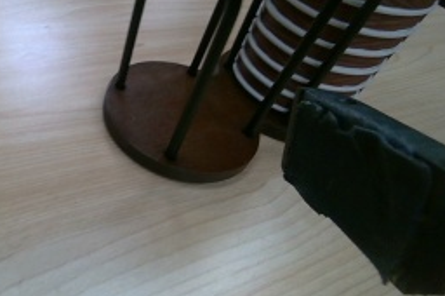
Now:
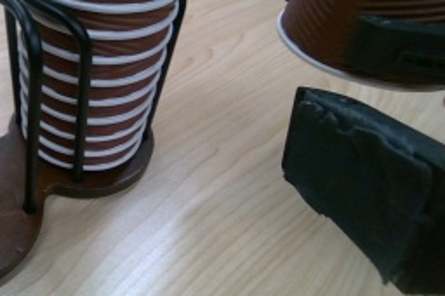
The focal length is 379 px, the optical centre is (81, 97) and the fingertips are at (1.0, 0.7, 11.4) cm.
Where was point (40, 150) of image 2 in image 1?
[244, 80]
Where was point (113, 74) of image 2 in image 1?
[381, 24]
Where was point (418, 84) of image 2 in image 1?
out of view
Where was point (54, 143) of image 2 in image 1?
[265, 76]
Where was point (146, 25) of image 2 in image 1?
out of view
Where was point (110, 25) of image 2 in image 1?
out of view
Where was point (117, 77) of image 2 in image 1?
[382, 29]
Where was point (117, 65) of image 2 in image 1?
[388, 17]
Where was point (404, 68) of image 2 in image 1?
out of view
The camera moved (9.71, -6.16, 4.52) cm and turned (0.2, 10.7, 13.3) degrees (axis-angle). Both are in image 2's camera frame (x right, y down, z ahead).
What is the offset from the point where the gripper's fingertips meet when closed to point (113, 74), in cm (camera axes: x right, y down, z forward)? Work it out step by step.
Same point in image 1: (381, 24)
Lens distortion: small
Corrected for the turn = (381, 24) rotated by (-0.2, -10.7, -13.3) degrees = (259, -19)
Shift in x = 259 - 113 = 146 px
Pixels from centre = 259 - 81 = 178 px
Depth = (focal length * move right - pixels from centre * move ahead) / shift = (379 * 9.71 - 178 * 4.52) / 146 = (3680.09 - 804.56) / 146 = 2875.53 / 146 = 19.7 cm
Right of the camera = (x - centre x) * depth / focal length = (113 - 81) * 19.7 / 379 = 1.7 cm
Down from the camera = (y - centre y) * depth / focal length = (74 - 97) * 19.7 / 379 = -1.2 cm
Offset = (right, down, depth) - fingertips = (1.7, -1.2, 19.7) - (1.0, 0.7, 11.4) = (0.7, -1.9, 8.3) cm
Would closing now pinch that exact spot? no
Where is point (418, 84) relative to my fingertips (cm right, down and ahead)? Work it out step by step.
Same point in image 1: out of view, so can't triangulate
Estimated depth ≈ 16.7 cm
Right of the camera ≈ 15.0 cm
Down from the camera ≈ -0.6 cm
Offset = (right, down, depth) - fingertips = (15.0, -0.6, 16.7) - (1.0, 0.7, 11.4) = (14.0, -1.3, 5.3) cm
Would closing now pinch that exact spot? no
